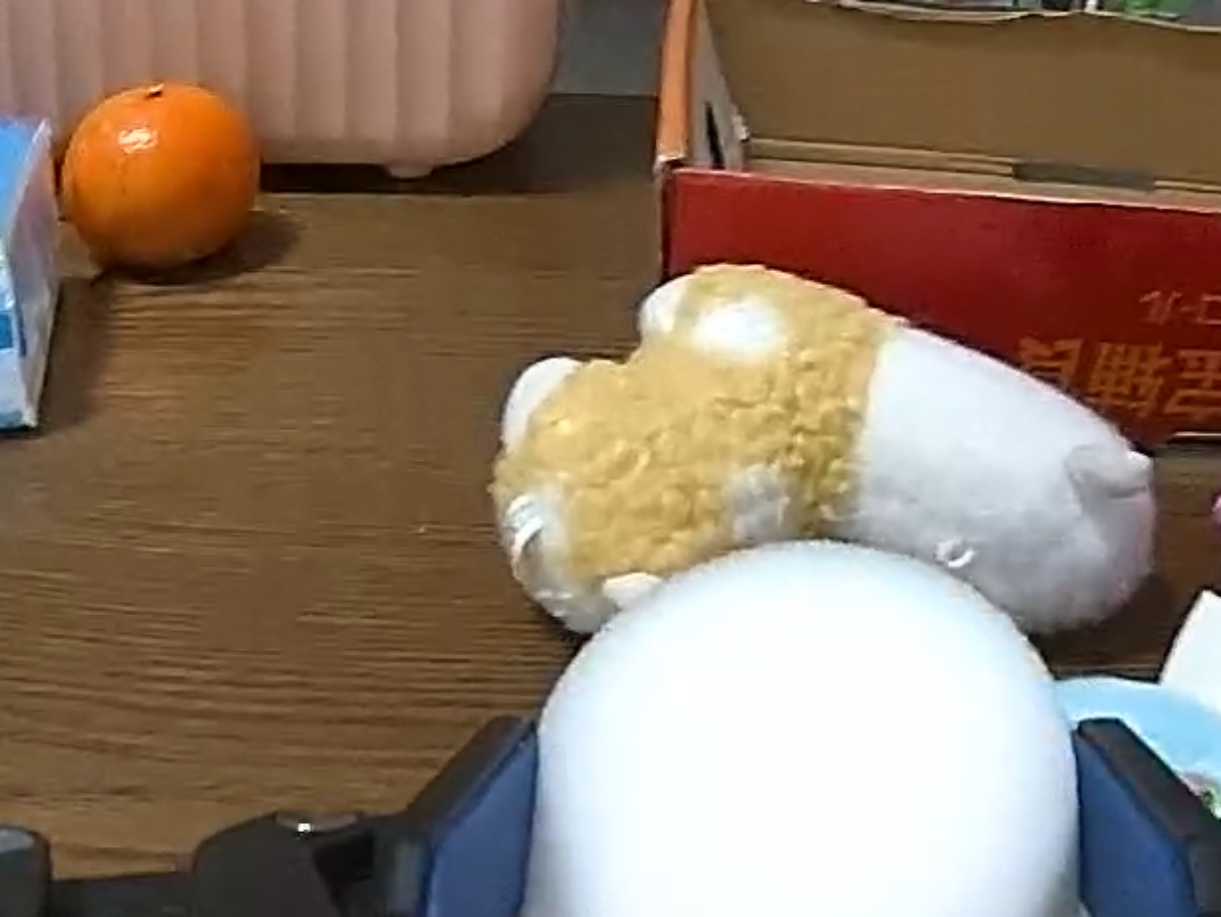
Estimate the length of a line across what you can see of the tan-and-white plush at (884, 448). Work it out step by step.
Physical size ~ 12.4 cm
Edges: (502, 447), (1136, 450)
Apparent size = sqrt((1136 - 502)**2 + (450 - 447)**2) = 634 px
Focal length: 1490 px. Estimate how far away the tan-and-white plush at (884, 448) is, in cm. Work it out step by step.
Depth = focal length * physical size / apparent size = 1490 * 12.4 / 634 = 29.1 cm
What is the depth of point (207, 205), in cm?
42.9
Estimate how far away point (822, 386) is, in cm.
30.2
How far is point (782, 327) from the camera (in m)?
0.308
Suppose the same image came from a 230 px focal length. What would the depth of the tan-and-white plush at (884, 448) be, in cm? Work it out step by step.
Depth = focal length * physical size / apparent size = 230 * 12.4 / 634 = 4.5 cm
